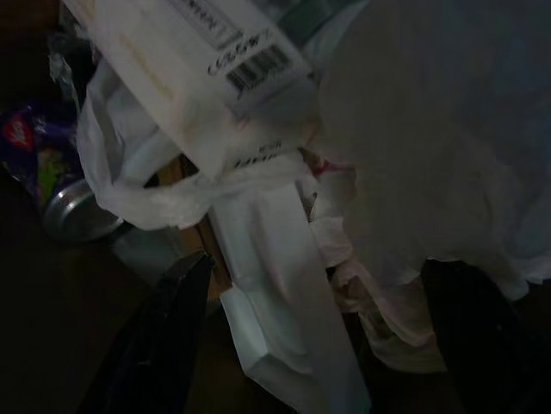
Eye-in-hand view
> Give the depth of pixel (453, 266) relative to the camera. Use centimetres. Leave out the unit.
9.1
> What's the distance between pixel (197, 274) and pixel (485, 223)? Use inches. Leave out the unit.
2.9
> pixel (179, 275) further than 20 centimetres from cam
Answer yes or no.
no
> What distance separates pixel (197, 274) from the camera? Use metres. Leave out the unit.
0.097
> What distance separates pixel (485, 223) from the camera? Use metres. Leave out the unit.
0.085
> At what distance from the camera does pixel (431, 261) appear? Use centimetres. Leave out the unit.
9.8
